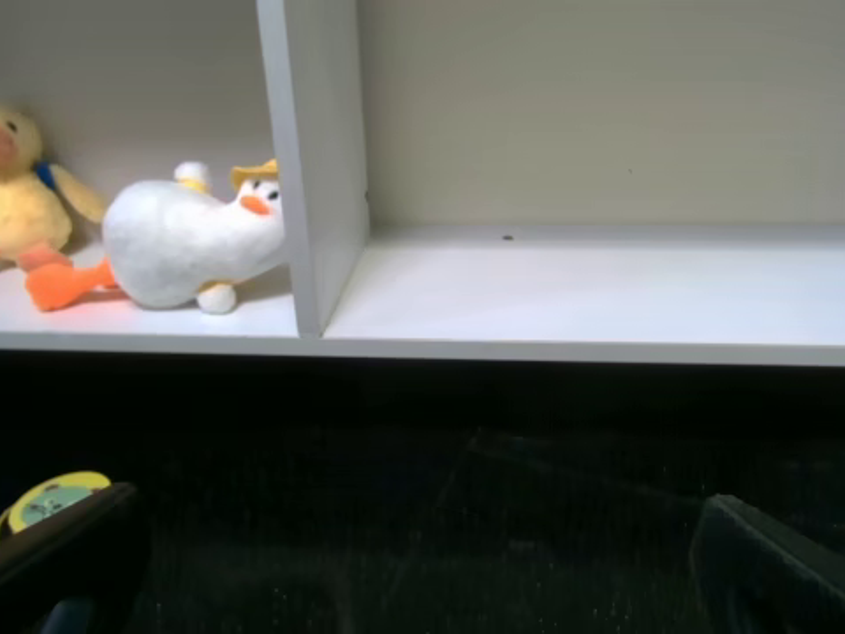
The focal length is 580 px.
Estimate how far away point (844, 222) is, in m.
0.457
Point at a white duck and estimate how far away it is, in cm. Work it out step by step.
Pixel: (191, 245)
Edge pixels: (152, 181), (157, 306)
Span in the image = √((157 − 152)² + (306 − 181)²) = 125 px
Physical span ≈ 7.6 cm
Distance = focal length × physical span / span in the image = 580 × 7.6 / 125 = 35.3 cm
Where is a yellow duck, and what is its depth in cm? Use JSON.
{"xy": [11, 192], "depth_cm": 40.1}
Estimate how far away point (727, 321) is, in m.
0.320
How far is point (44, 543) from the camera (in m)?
0.074
